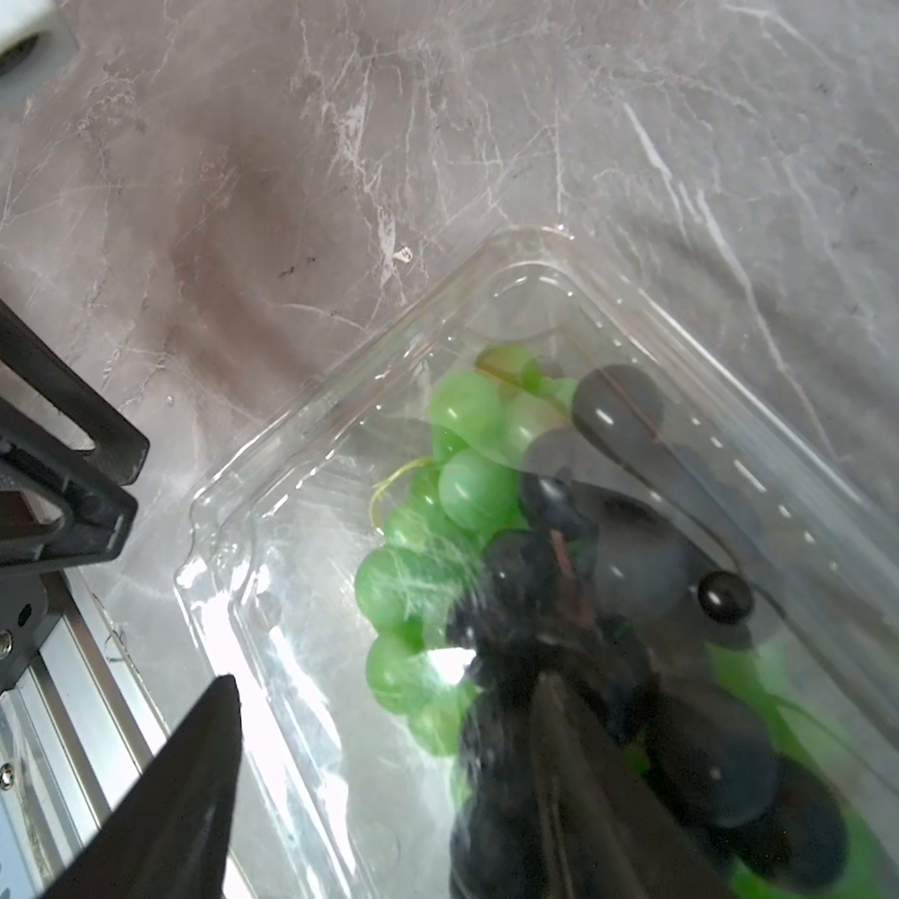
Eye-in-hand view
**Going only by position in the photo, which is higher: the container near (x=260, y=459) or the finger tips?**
The container near (x=260, y=459).

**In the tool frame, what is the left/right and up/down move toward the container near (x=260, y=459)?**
Left: 54 millimeters; down: 43 millimeters.

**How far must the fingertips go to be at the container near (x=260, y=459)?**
Roughly 150 millimeters.

